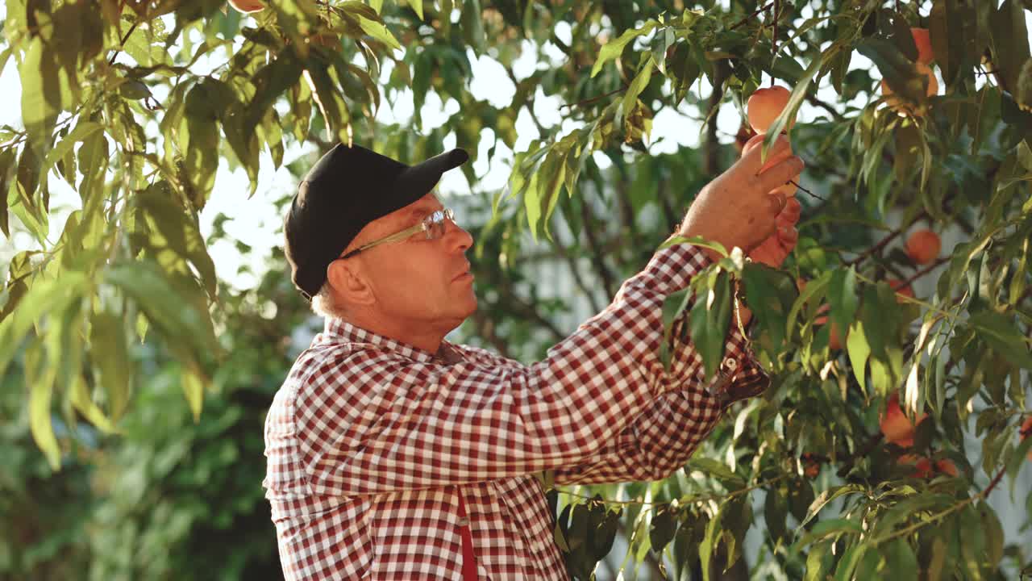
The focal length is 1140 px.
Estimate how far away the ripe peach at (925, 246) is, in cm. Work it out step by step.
Edge pixels: (904, 246), (941, 246)
True size ≈ 7.4 cm
Apparent size = 941 - 904 = 37 px
Distance = focal length · true size / apparent size = 1140 · 7.4 / 37 = 228.0 cm
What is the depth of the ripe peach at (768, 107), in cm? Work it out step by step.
Edge pixels: (784, 87), (751, 128)
True size ≈ 5.7 cm
Apparent size = √((784 - 751)² + (128 - 87)²) = 53 px
Distance = focal length · true size / apparent size = 1140 · 5.7 / 53 = 122.6 cm
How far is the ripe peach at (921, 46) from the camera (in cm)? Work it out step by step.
Edge pixels: (919, 27), (926, 64)
True size ≈ 4.0 cm
Apparent size = √((926 - 919)² + (64 - 27)²) = 38 px
Distance = focal length · true size / apparent size = 1140 · 4.0 / 38 = 120.0 cm
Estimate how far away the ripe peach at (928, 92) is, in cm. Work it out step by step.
Edge pixels: (885, 102), (936, 77)
True size ≈ 6.0 cm
Apparent size = √((936 - 885)² + (102 - 77)²) = 57 px
Distance = focal length · true size / apparent size = 1140 · 6.0 / 57 = 120.0 cm
